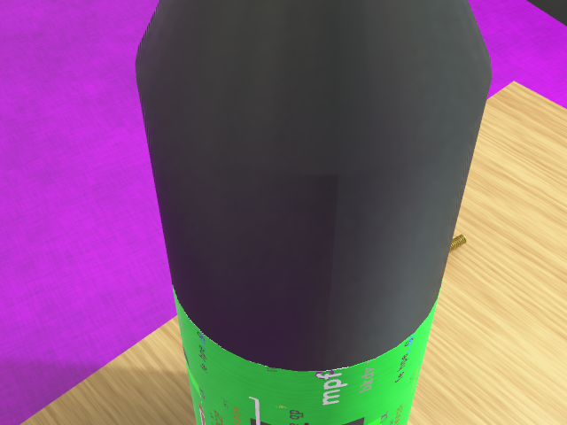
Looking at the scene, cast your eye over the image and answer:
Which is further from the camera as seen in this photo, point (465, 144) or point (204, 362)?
point (204, 362)

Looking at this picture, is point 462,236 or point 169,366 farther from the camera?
point 462,236

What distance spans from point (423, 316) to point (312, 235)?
0.07 meters

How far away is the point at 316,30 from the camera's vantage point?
0.486 feet

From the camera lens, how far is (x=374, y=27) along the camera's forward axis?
0.491 ft

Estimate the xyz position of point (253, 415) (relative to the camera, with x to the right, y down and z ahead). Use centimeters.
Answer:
(-0.9, 6.5, 23.9)

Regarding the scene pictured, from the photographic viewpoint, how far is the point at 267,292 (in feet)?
0.62

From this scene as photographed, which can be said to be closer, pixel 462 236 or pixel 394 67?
pixel 394 67

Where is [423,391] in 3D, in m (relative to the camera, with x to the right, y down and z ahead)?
(0.071, 0.091, 0.383)

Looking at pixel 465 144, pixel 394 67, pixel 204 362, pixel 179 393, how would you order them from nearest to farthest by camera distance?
pixel 394 67 < pixel 465 144 < pixel 204 362 < pixel 179 393

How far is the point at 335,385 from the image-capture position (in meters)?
0.22

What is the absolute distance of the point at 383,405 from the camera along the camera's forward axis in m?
0.24

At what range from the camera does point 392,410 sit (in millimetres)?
252

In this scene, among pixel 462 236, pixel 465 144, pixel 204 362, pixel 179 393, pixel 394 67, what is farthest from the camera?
pixel 462 236

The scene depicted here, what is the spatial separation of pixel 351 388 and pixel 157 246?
25.0 cm

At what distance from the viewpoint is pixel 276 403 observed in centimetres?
22.9

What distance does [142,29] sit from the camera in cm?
61.2

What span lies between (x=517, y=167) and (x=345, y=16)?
0.38m

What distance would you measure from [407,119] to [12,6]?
1.850ft

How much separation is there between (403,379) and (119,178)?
0.30 metres

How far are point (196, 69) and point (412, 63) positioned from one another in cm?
4.5

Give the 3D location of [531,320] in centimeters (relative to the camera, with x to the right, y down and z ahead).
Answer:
(13.6, 5.9, 41.4)

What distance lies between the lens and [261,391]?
22.6 centimetres
